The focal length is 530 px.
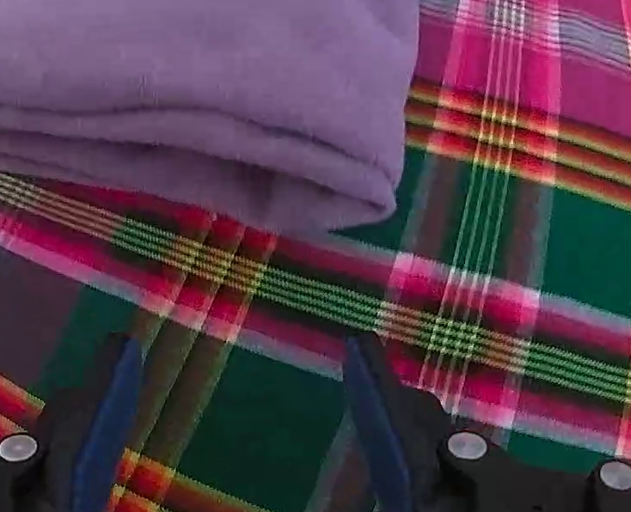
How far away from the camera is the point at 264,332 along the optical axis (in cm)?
14.1

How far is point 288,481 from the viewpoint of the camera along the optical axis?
124 mm

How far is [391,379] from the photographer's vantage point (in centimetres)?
10.0

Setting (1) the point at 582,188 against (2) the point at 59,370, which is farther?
(1) the point at 582,188

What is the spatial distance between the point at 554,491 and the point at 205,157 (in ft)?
0.38

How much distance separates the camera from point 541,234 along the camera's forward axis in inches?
5.91

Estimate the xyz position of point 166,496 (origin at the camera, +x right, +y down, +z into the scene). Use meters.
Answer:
(-0.036, 0.063, 0.122)

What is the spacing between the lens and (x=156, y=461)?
12.6cm

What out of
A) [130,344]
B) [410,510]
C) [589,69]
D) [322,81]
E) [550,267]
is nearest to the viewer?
[410,510]

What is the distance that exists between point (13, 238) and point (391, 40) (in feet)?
0.44

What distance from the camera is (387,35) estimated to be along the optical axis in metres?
0.14

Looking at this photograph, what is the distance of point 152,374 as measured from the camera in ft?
0.45

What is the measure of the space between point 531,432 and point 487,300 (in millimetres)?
39

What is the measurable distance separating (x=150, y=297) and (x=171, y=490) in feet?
0.18

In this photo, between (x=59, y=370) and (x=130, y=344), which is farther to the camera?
(x=59, y=370)

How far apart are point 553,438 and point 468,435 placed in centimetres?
5.8

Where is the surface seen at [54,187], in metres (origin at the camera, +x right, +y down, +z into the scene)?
(-0.088, -0.022, 0.163)

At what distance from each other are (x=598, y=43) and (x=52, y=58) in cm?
20.5

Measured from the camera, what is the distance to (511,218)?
15.3cm

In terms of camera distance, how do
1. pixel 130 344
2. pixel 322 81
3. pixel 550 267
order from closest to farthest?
pixel 130 344
pixel 322 81
pixel 550 267

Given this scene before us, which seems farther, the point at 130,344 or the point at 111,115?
the point at 111,115

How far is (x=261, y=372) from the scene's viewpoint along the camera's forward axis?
0.14 metres

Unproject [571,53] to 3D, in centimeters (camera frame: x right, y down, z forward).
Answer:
(10.5, -7.7, 18.2)
